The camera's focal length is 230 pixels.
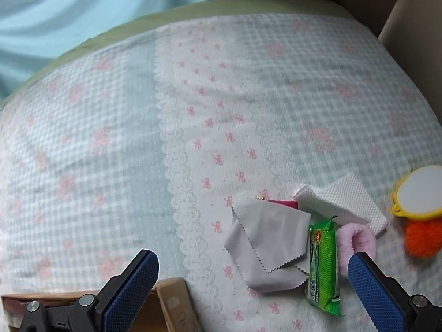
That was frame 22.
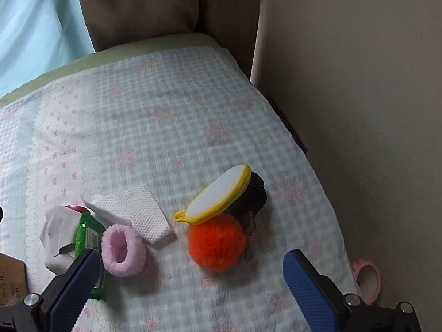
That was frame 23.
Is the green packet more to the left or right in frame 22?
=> right
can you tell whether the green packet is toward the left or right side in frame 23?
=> left
